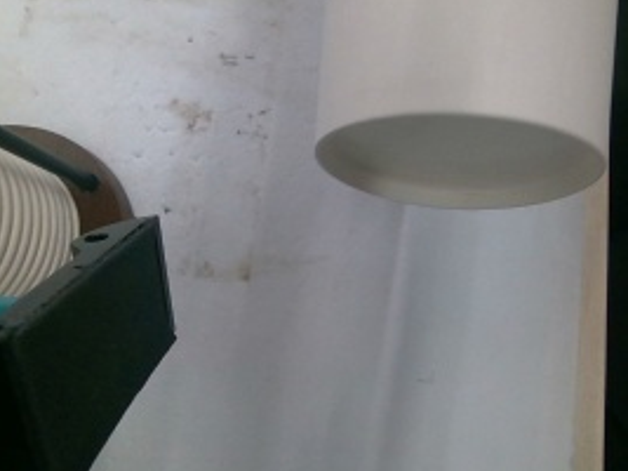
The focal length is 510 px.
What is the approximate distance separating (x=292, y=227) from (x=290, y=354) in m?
0.053

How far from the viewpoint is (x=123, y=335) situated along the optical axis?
0.271 ft

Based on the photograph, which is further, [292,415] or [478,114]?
[292,415]

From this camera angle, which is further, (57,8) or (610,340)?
(610,340)

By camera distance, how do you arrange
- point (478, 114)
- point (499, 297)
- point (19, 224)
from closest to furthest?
1. point (478, 114)
2. point (19, 224)
3. point (499, 297)

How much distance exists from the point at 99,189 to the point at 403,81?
165 mm

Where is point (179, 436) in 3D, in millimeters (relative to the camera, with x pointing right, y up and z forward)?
(-53, -80, 211)

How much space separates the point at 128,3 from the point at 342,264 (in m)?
0.159

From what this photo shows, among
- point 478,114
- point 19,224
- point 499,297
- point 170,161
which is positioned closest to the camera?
point 478,114

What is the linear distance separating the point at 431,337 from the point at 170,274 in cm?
11.2

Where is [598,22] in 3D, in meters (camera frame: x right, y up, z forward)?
(0.056, 0.042, 0.095)

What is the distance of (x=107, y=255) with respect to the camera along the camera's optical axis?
0.081m

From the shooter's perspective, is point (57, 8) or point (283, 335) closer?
point (283, 335)

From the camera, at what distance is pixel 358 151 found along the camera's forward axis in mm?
114

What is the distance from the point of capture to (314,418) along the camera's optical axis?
20.6 centimetres

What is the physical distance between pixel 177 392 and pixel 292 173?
102 millimetres

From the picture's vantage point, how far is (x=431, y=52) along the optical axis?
0.299 feet

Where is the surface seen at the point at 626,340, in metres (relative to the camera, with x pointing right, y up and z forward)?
(0.197, -0.066, 0.302)

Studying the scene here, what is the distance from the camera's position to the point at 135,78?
23.9 centimetres

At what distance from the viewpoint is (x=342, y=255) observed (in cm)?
21.6

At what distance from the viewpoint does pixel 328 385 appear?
0.208m

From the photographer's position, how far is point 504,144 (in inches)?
3.95

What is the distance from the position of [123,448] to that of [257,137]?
139 millimetres
